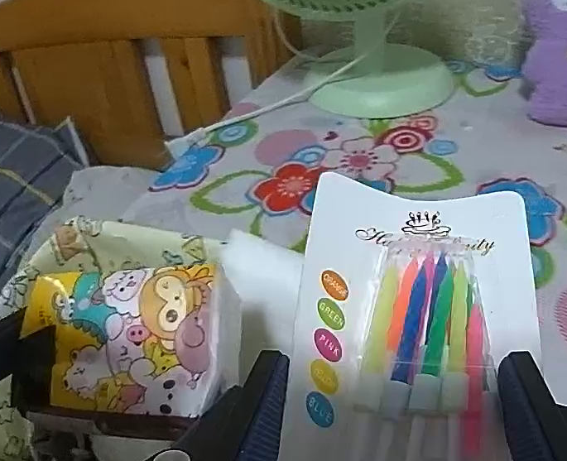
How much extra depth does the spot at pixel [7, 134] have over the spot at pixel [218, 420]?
Something like 0.828 meters.
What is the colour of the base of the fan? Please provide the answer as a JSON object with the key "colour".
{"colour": "light green"}
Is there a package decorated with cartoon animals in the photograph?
Yes, a package printed with cartoon animals is visible on the left.
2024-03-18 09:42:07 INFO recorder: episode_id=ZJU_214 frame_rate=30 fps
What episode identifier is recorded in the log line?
ZJU_214
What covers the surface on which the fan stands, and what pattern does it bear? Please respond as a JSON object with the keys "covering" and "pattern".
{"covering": "cloth", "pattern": "floral"}
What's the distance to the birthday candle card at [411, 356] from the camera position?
Roughly 0.120 meters.
